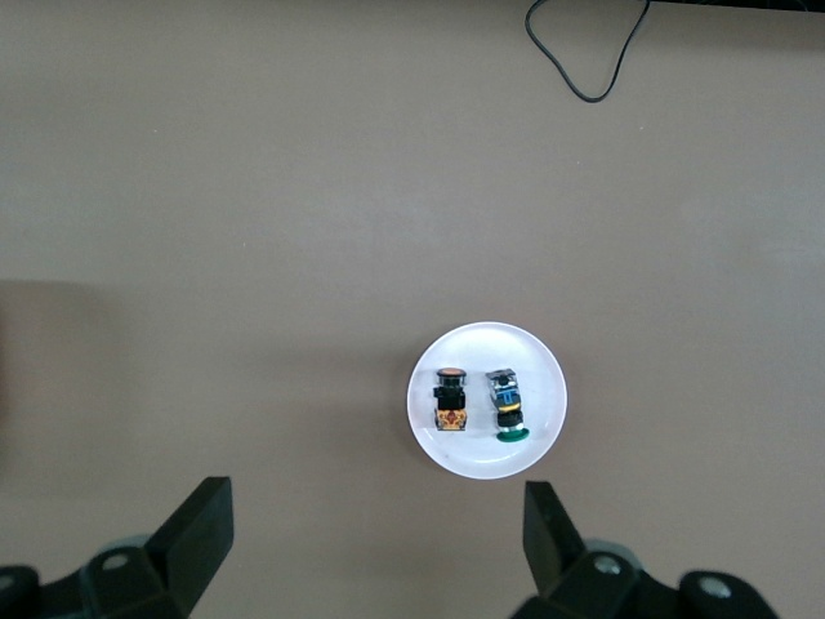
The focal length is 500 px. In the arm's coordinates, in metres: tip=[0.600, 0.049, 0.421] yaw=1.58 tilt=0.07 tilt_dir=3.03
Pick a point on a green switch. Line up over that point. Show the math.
Green switch: pixel (505, 405)
Spot straight below the gripper: (400, 347)
Offset right in the picture ≈ 0.118 m
Offset up in the picture ≈ -0.063 m
Picture right, in the arm's axes = (cos(yaw), sin(yaw)) = (cos(1.58), sin(1.58)) = (-0.009, 1.000)
Picture up, in the arm's axes = (-sin(yaw), cos(yaw)) = (-1.000, -0.009)
Move = offset right × picture right + offset up × picture up = 0.118 × (-0.009, 1.000) + (-0.063) × (-1.000, -0.009) = (0.062, 0.119) m
New position = tip + move = (0.600, 0.049) + (0.062, 0.119) = (0.662, 0.168) m
Length of the move = √(0.062² + 0.119²) = 0.134 m
Lined up before the move (within 0.02 m)? 0.134 ≥ 0.02, so no
